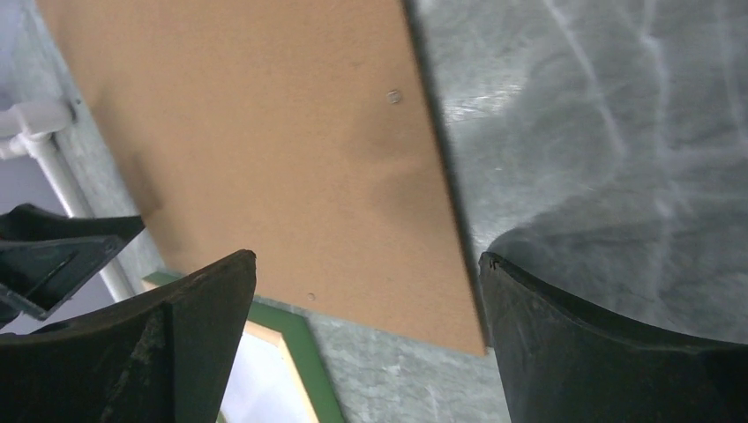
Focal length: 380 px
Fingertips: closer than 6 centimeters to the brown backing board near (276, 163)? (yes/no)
No.
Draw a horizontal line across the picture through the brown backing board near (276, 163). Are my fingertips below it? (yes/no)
Yes.
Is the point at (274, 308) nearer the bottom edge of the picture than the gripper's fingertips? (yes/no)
Yes.
